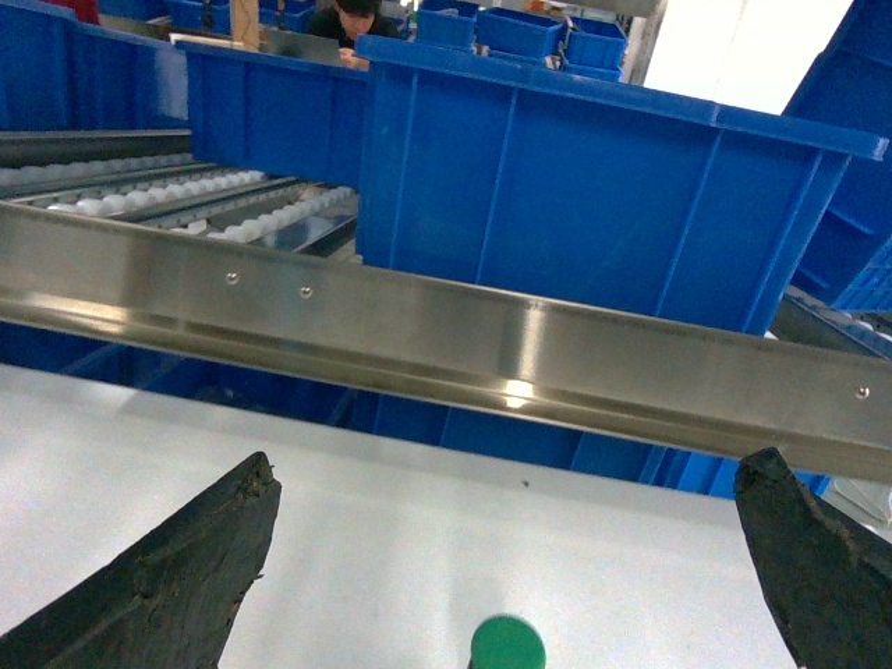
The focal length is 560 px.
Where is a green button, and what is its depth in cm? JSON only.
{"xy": [506, 644], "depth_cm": 27.5}
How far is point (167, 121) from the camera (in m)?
1.025
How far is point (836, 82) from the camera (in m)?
0.586
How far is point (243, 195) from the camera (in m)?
0.797
